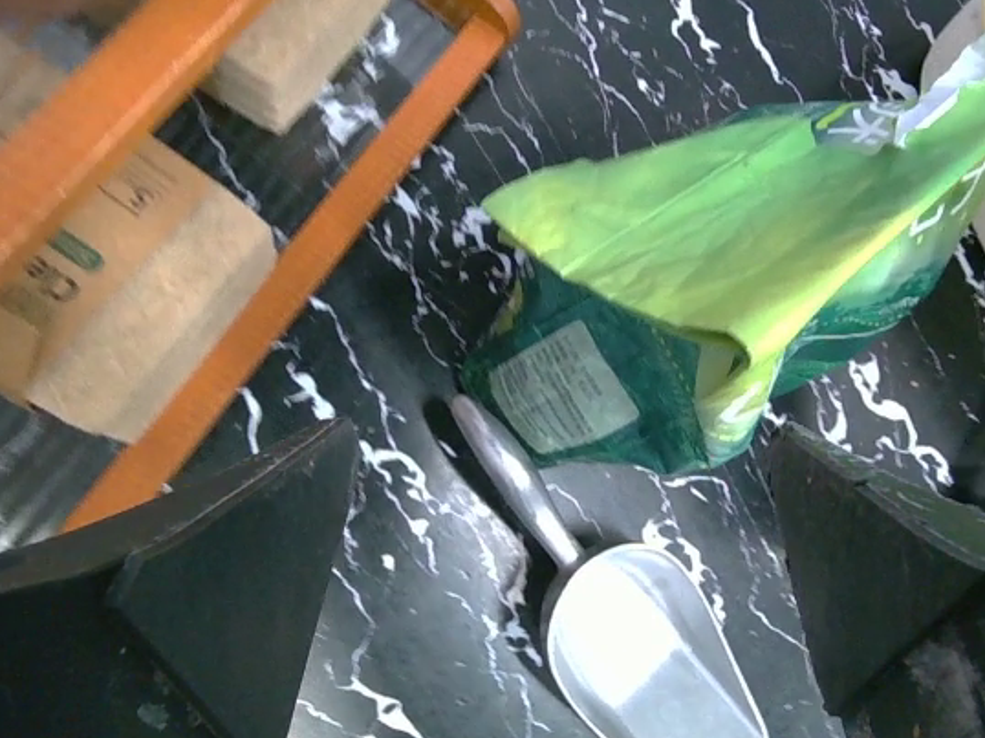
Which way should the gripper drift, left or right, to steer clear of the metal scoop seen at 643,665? Left.
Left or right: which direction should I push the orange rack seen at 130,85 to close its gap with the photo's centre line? Right.
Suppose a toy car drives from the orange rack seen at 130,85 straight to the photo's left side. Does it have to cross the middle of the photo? No.
